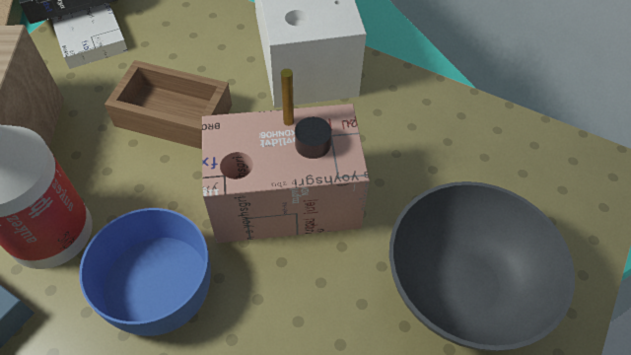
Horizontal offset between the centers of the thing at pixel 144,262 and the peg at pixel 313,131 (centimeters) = 14.0
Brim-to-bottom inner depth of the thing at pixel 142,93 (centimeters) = 2.3
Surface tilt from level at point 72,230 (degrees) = 90
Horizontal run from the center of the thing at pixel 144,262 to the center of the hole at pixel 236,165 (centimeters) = 8.7
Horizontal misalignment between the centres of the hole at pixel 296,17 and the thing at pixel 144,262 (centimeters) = 23.0
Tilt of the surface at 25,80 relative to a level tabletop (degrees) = 90
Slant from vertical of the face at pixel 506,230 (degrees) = 37
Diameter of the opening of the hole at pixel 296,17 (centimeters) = 2.0
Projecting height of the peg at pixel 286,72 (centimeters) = 5.2
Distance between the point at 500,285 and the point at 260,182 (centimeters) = 19.4
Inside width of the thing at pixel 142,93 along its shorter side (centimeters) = 4.1
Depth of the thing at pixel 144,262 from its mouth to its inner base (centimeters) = 3.6
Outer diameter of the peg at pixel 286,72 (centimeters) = 0.8
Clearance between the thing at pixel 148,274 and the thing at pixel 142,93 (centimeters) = 8.3
